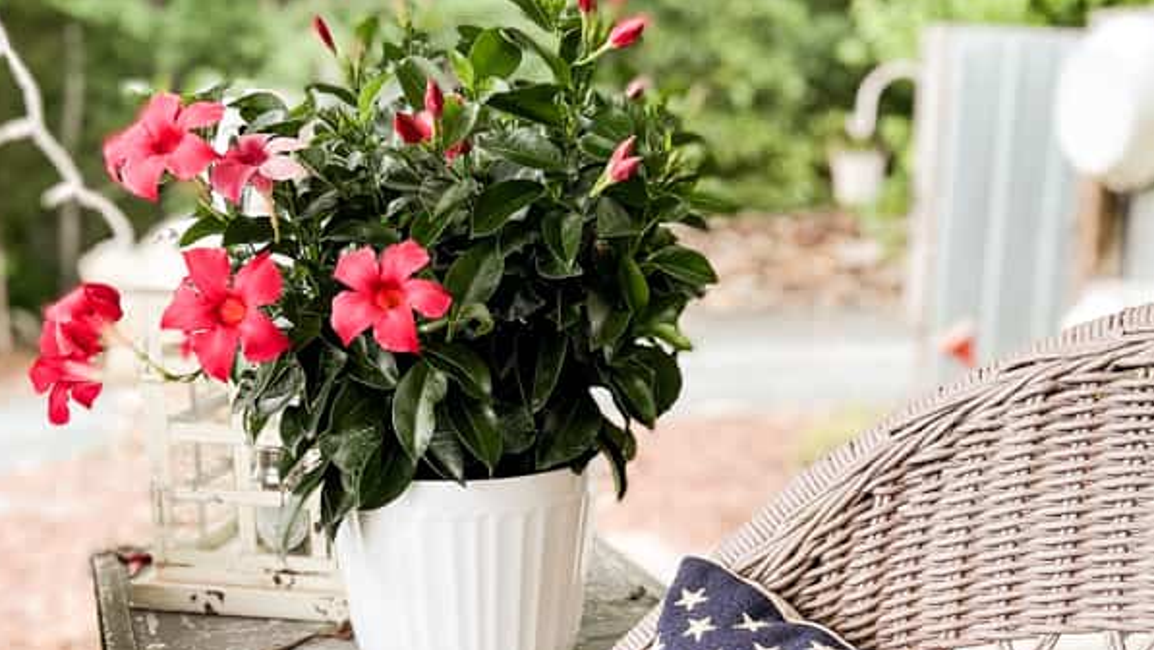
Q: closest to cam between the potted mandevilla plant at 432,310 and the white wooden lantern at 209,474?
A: the potted mandevilla plant
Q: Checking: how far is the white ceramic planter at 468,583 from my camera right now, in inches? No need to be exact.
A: 81 in
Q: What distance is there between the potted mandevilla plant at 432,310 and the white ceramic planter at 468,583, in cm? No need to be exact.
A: 27 cm
